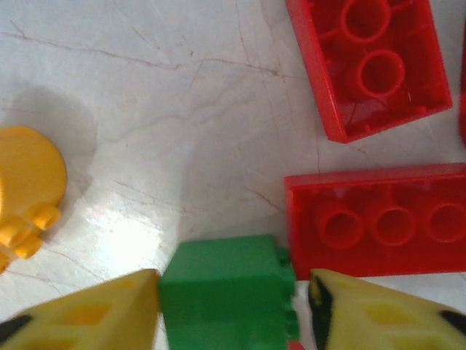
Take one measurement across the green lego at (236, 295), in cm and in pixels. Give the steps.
Real span ≈ 4.2 cm
Edges: (160, 301), (294, 291)
Apparent span = √((294 − 160)² + (301 − 291)²) = 134 px
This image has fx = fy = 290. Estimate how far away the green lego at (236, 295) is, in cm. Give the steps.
Distance from the camera = focal length × real span / apparent span = 290 × 4.2 / 134 = 9.1 cm
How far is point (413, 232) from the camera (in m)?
0.09
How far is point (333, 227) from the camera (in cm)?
9.4
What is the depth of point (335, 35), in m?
0.08
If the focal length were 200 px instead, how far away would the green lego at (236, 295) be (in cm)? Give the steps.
Distance from the camera = focal length × real span / apparent span = 200 × 4.2 / 134 = 6.3 cm
